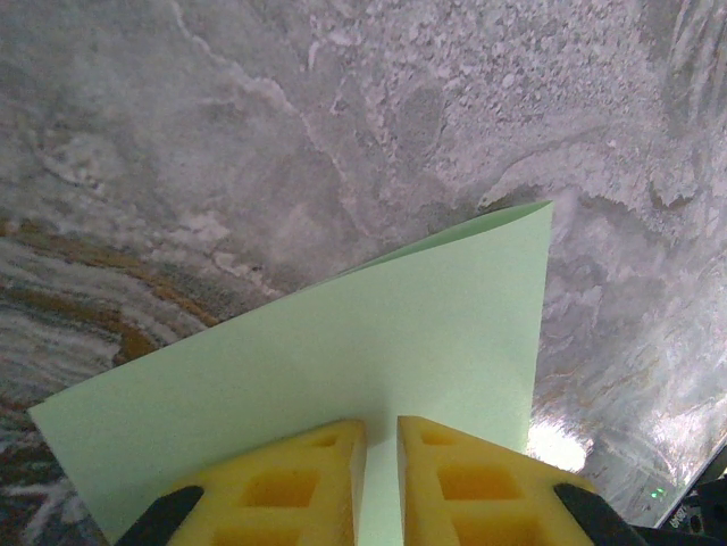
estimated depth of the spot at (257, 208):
64 mm
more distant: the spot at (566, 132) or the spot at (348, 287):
the spot at (566, 132)
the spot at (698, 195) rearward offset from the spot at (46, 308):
113 mm
